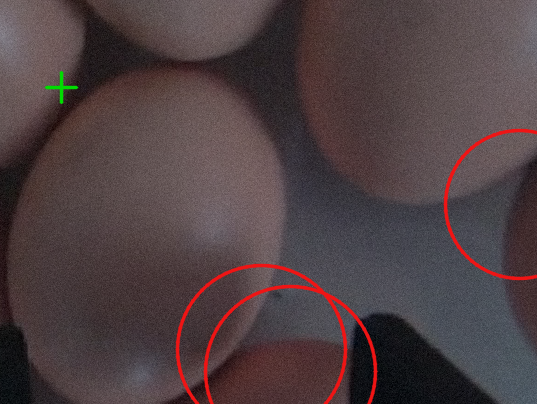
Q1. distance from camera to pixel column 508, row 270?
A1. Looks like 14 centimeters.

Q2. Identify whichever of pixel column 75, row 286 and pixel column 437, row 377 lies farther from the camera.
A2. I think pixel column 75, row 286.

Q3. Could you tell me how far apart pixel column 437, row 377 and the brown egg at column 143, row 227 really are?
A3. It's about 5 centimeters.

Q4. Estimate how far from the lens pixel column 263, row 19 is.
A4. About 13 centimeters from the camera.

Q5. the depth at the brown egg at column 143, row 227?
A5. Roughly 13 centimeters.

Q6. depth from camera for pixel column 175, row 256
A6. 13 centimeters.

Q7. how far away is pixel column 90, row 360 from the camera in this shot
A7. Roughly 14 centimeters.

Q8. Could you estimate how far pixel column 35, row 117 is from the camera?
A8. I'd estimate 14 centimeters.

